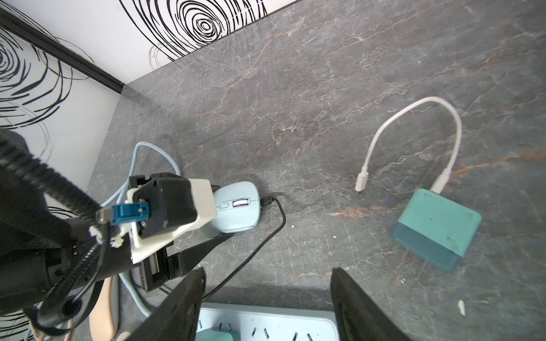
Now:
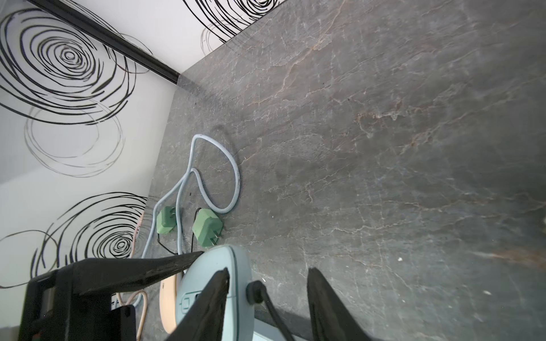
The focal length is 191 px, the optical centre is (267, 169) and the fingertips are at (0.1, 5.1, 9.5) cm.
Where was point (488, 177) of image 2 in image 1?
[336, 167]
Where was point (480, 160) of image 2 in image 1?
[333, 157]
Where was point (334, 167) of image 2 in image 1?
[255, 166]
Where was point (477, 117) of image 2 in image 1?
[333, 131]
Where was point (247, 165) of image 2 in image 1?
[189, 169]
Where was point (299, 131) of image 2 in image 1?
[232, 139]
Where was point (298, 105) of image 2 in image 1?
[231, 120]
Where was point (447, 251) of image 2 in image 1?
[317, 216]
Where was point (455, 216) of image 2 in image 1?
[321, 193]
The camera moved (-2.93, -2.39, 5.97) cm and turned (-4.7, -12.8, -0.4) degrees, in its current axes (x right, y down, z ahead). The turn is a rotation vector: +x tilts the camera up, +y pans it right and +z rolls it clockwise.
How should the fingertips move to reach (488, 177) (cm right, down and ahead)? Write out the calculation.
Match in image 1: (336, 167)
Lens distortion: small
Corrected for the turn = (336, 167) rotated by (4.7, 12.8, 0.4) degrees = (390, 151)
Parallax in x = 390 − 488 = -98 px
Pixels from centre = 390 − 267 = 123 px
Depth = (focal length × move right − pixels from centre × move ahead) ÷ parallax = (191 × (-2.93) − 123 × 5.97) ÷ (-98) = (-559.63 − 734.31) ÷ (-98) = -1293.94 ÷ (-98) = 13.2 cm
Right of the camera = (x − centre x) × depth ÷ focal length = (488 − 267) × 13.2 ÷ 191 = 15.3 cm
Down from the camera = (y − centre y) × depth ÷ focal length = (177 − 169) × 13.2 ÷ 191 = 0.6 cm
From the fingertips = (right, down, depth) − fingertips = (15.3, 0.6, 13.2) − (0.1, 5.1, 9.5) = (15.2, -4.5, 3.7) cm
Would closing now pinch that exact spot? no
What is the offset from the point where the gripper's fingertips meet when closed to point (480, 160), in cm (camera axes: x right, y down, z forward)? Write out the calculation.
Match in image 1: (333, 157)
Lens distortion: small
Corrected for the turn = (333, 157) rotated by (4.7, 12.8, 0.4) degrees = (387, 139)
Parallax in x = 387 − 480 = -93 px
Pixels from centre = 387 − 267 = 120 px
Depth = (focal length × move right − pixels from centre × move ahead) ÷ parallax = (191 × (-2.93) − 120 × 5.97) ÷ (-93) = (-559.63 − 716.4) ÷ (-93) = -1276.03 ÷ (-93) = 13.7 cm
Right of the camera = (x − centre x) × depth ÷ focal length = (480 − 267) × 13.7 ÷ 191 = 15.3 cm
Down from the camera = (y − centre y) × depth ÷ focal length = (160 − 169) × 13.7 ÷ 191 = -0.6 cm
From the fingertips = (right, down, depth) − fingertips = (15.3, -0.6, 13.7) − (0.1, 5.1, 9.5) = (15.2, -5.7, 4.2) cm
Would closing now pinch that exact spot? no
